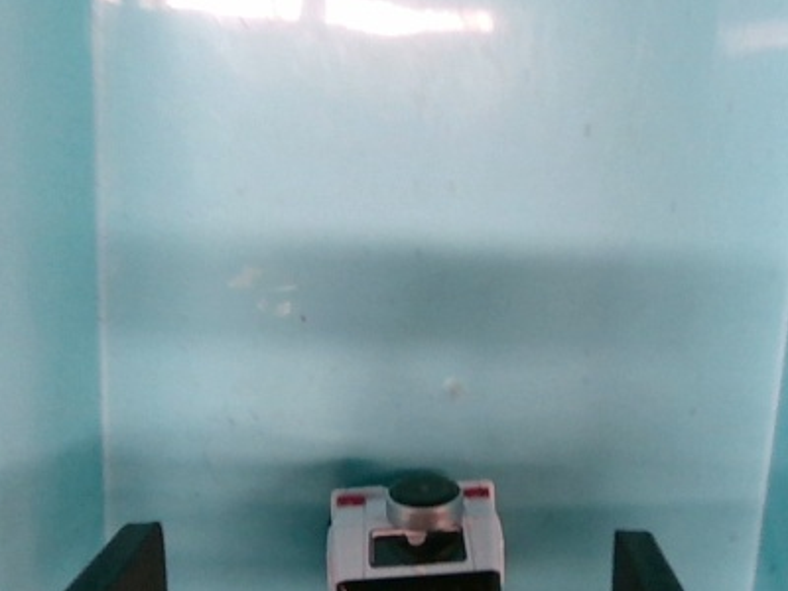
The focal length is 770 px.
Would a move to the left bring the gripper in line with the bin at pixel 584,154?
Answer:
nope
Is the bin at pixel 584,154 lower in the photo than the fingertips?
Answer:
Nope.
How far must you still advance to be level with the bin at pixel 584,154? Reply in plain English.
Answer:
The gripper's remaining advance to be level with the bin at pixel 584,154 is 0.084 metres.
